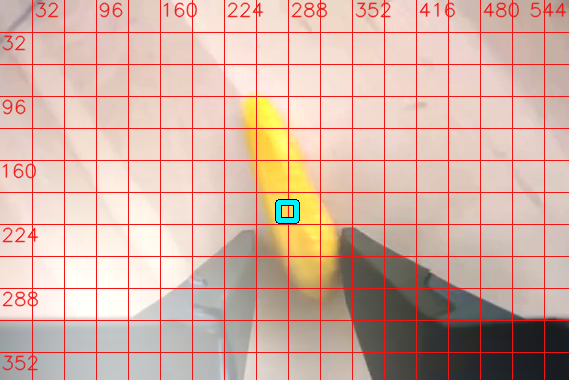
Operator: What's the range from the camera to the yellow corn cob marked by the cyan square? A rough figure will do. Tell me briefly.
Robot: Roughly 10cm.
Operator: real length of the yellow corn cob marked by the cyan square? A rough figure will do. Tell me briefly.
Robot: 6cm, roughly.
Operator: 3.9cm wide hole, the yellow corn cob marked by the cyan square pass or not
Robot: yes
